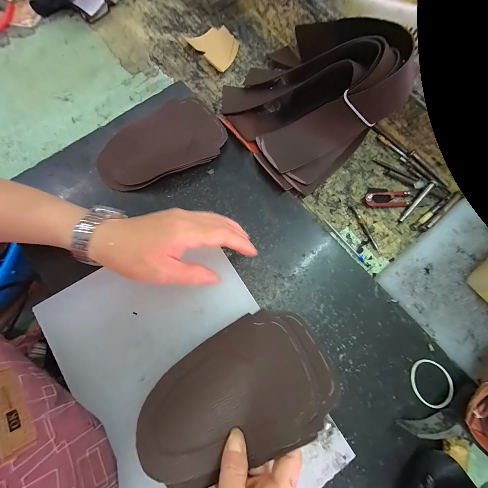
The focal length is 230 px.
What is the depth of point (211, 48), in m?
0.403
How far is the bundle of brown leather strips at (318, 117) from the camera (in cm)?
31.6
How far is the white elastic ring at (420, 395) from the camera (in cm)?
26.9
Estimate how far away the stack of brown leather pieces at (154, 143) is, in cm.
31.7
